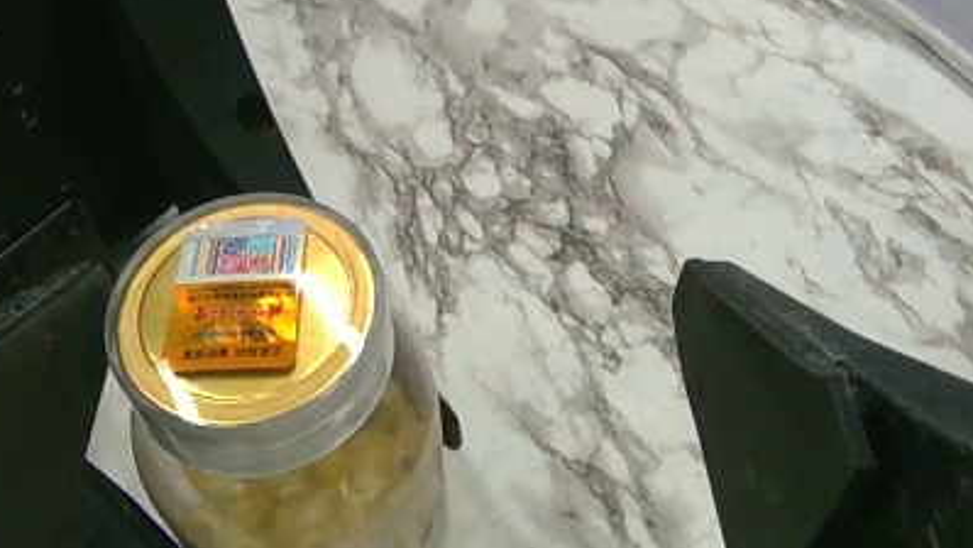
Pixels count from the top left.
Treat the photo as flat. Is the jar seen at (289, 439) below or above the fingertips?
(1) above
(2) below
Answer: 2
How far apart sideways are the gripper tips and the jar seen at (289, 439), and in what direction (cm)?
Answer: 1.3 centimetres to the left.
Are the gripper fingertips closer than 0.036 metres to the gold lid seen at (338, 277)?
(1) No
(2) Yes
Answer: 2
